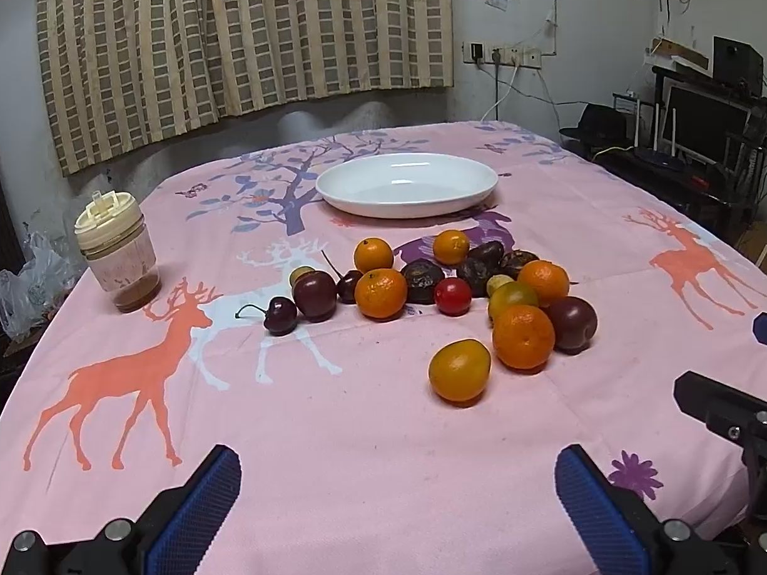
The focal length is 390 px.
If a visual-servo error is the red tomato at x=452, y=295's pixel position minus the lidded plastic jar's, does the x part of that error point left or right? -> right
Would a person facing the camera see the lidded plastic jar to the left of the red tomato at x=452, y=295? -> no
With a dark bar growing down from the image's top, would the lidded plastic jar stay uncovered longer than the yellow-orange fruit at x=459, y=369? -> no
